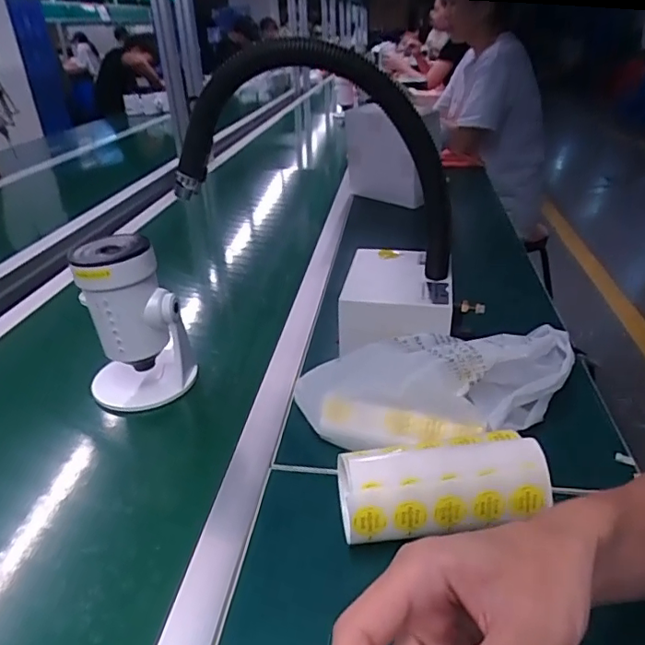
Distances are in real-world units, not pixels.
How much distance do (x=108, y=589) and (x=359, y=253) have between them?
1.531 feet

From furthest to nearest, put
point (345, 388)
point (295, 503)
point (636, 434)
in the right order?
1. point (636, 434)
2. point (345, 388)
3. point (295, 503)

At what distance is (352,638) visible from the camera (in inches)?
7.89

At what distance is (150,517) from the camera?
1.562 feet

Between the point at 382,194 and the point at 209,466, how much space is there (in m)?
0.833

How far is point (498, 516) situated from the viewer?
424 millimetres

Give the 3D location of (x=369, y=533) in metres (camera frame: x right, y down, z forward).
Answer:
(0.036, 0.164, 0.416)

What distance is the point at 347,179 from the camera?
4.054 feet

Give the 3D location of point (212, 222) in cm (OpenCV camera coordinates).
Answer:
(-33.7, -30.6, 163.5)

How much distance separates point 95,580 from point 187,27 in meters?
1.300

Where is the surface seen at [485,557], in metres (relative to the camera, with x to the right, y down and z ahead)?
(0.066, 0.096, 0.218)

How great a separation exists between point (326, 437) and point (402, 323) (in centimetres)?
15.2

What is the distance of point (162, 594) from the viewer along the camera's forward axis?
41.4cm

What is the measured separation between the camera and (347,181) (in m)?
1.246

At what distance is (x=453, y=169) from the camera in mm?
1377

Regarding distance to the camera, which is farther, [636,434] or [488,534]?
[636,434]

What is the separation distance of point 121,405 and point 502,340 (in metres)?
0.424

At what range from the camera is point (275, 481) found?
0.516 m

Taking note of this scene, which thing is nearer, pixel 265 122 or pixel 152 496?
pixel 152 496

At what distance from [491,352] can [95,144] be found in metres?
2.333

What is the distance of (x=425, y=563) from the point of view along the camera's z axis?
8.53 inches

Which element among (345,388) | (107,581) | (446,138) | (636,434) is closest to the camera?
(107,581)

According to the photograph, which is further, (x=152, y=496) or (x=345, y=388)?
(x=345, y=388)
